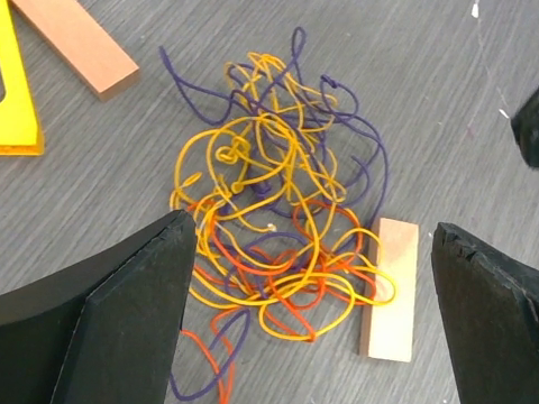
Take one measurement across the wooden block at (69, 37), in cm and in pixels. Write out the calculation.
Real size ~ 2.6 cm
Edges: (56, 50), (91, 17)
Size in pixels = sqrt((91 - 56)**2 + (50 - 17)**2) = 48 px
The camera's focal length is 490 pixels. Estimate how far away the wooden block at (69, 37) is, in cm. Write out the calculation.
Depth = focal length * real size / size in pixels = 490 * 2.6 / 48 = 26.5 cm
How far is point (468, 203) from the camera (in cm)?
31.1
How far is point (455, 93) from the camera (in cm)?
33.5
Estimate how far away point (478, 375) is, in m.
0.106
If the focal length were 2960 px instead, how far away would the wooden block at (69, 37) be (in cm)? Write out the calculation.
Depth = focal length * real size / size in pixels = 2960 * 2.6 / 48 = 160.3 cm
